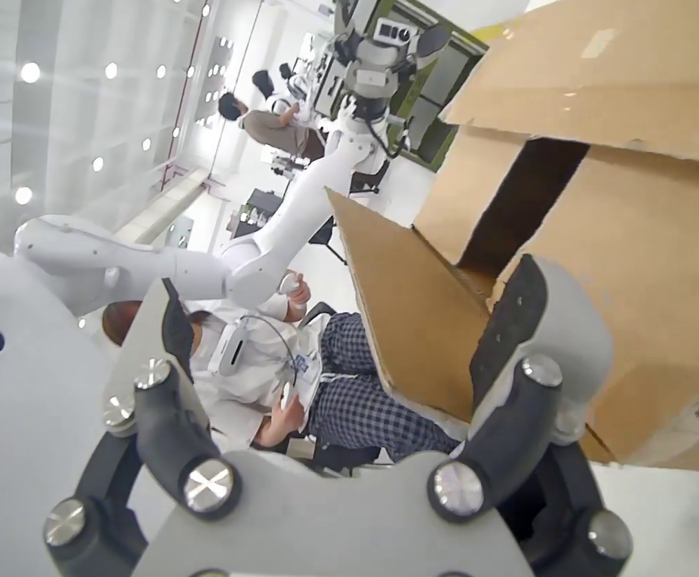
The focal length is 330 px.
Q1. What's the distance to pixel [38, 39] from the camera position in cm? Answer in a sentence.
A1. The image puts pixel [38, 39] at a depth of 314.5 cm.

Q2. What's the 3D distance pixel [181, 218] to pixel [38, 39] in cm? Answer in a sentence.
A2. In the real scene, pixel [181, 218] and pixel [38, 39] are separated by 315.1 cm, point to point.

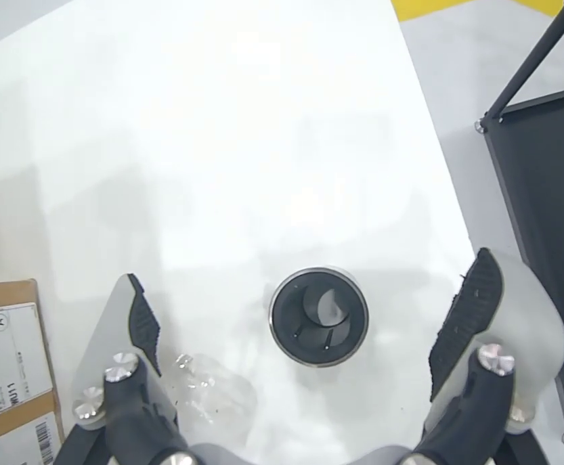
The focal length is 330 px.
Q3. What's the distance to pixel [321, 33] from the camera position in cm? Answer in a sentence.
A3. The image puts pixel [321, 33] at a depth of 24.5 cm.

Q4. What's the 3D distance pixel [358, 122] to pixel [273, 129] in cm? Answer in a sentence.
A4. In the real scene, pixel [358, 122] and pixel [273, 129] are separated by 6.3 cm, point to point.

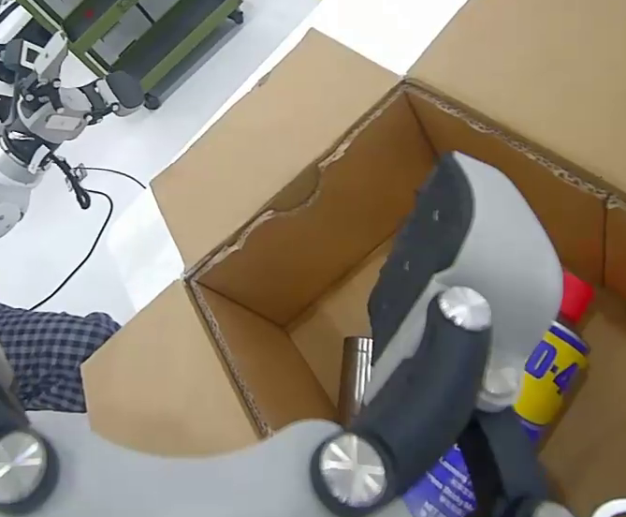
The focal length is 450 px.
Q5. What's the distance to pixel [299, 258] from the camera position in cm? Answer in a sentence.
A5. The image puts pixel [299, 258] at a depth of 41.0 cm.

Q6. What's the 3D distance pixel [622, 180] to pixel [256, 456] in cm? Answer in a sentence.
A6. In the real scene, pixel [622, 180] and pixel [256, 456] are separated by 25.6 cm, point to point.

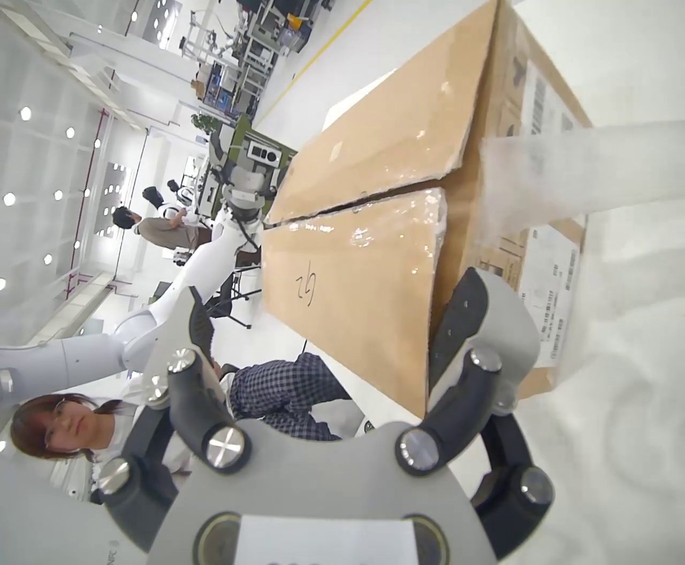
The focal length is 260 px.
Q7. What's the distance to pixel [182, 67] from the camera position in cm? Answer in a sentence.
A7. The image puts pixel [182, 67] at a depth of 412.6 cm.

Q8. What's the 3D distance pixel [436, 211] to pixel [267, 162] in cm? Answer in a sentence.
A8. In the real scene, pixel [436, 211] and pixel [267, 162] are separated by 43.2 cm, point to point.

